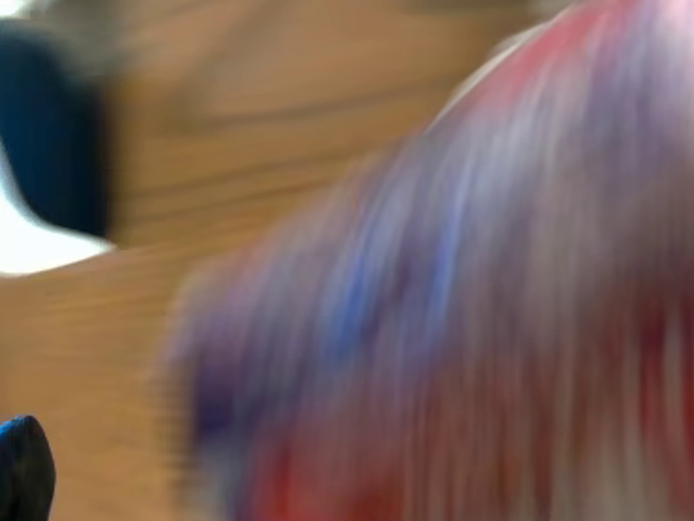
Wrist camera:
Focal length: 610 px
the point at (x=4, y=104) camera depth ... 0.279m
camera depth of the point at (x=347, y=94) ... 0.219m
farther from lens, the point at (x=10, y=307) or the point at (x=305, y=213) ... the point at (x=10, y=307)
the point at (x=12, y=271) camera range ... 0.339m
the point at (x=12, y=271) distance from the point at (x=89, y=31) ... 0.140m
